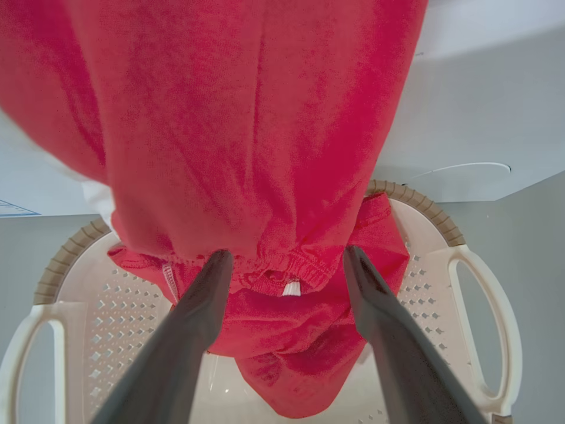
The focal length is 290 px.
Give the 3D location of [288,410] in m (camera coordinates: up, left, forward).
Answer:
(-0.185, -0.005, 0.271)

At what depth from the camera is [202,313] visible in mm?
78

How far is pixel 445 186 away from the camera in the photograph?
280 millimetres

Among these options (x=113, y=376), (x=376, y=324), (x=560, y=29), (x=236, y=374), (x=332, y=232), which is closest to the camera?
(x=376, y=324)

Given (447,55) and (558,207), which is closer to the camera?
(447,55)

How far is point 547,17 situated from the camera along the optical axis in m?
0.09

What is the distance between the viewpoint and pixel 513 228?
345 mm

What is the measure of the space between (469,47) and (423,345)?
0.11m

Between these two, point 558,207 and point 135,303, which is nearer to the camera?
point 135,303

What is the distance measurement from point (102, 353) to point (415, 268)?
249 millimetres

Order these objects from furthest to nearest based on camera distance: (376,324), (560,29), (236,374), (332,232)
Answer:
(236,374) → (332,232) → (560,29) → (376,324)

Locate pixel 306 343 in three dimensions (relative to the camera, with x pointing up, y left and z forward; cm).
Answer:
(-11.6, -2.2, 25.6)

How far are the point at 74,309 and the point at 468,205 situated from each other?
41.1cm

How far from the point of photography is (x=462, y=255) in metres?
0.19

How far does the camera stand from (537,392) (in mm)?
295

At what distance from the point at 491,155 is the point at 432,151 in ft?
0.19

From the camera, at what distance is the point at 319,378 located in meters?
0.25

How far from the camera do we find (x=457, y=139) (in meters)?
0.18

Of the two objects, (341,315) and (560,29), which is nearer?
(560,29)

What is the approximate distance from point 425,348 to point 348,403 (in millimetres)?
263

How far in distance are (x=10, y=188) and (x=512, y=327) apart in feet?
1.17

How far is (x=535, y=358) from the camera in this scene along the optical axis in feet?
1.00

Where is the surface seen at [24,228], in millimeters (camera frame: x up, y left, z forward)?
(-18, 283, 319)
